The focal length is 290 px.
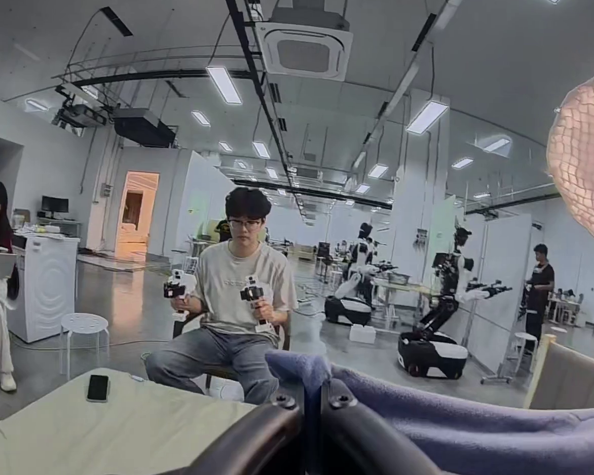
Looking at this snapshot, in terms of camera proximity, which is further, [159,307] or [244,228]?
[159,307]

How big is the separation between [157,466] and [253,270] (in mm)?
957

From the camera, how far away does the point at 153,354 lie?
106.4 centimetres

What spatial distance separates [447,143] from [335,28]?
4.509 metres

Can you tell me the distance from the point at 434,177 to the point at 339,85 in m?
2.927

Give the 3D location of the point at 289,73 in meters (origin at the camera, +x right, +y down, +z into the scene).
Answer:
(-0.117, -2.136, 3.376)

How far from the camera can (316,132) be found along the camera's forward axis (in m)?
7.415

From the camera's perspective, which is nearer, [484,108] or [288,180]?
[484,108]

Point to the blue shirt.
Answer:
(510, 439)

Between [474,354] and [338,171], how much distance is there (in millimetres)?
5850

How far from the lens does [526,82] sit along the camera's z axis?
3727 mm

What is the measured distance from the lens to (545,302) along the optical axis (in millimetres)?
2917

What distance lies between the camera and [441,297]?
2554 millimetres

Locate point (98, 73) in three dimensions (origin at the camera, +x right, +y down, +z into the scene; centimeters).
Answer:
(-446.7, -372.6, 480.5)

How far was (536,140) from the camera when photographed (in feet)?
18.148

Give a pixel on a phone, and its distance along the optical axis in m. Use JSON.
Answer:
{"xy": [98, 388], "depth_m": 0.772}

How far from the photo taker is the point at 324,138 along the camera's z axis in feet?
24.534

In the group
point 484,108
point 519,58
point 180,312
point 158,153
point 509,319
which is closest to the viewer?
point 180,312

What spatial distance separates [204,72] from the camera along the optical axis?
4.144 metres
